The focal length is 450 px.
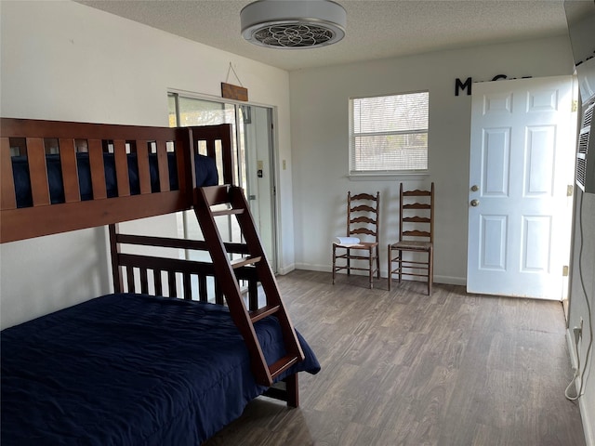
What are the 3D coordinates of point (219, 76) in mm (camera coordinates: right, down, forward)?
(-702, -1324, 4086)

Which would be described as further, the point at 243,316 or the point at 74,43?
the point at 74,43

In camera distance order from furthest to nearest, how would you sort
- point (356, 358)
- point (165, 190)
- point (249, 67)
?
point (249, 67) → point (356, 358) → point (165, 190)

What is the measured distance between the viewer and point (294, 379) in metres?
2.46

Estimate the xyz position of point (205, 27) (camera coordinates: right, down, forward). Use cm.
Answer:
(-69, -146, 338)

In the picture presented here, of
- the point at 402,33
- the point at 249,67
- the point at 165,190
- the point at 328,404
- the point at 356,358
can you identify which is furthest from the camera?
the point at 249,67

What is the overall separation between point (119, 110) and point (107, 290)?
49.5 inches

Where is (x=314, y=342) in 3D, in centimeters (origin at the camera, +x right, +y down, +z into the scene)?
(13, 88, 331)

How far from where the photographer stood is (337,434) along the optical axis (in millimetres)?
2225

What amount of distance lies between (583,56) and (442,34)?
214 centimetres

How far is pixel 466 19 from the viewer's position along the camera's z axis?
3.40 metres

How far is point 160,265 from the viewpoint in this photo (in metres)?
2.90

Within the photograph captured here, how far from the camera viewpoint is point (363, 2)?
292 centimetres

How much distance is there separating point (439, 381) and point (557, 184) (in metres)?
2.24

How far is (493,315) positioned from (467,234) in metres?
1.01

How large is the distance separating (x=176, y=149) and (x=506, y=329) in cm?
278

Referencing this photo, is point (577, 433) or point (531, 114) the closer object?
point (577, 433)

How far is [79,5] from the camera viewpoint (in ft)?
9.33

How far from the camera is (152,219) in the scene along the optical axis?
3420 millimetres

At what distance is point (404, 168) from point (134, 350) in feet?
11.4

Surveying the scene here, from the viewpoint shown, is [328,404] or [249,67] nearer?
[328,404]

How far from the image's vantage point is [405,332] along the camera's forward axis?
3.44 meters

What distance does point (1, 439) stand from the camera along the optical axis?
4.82 ft
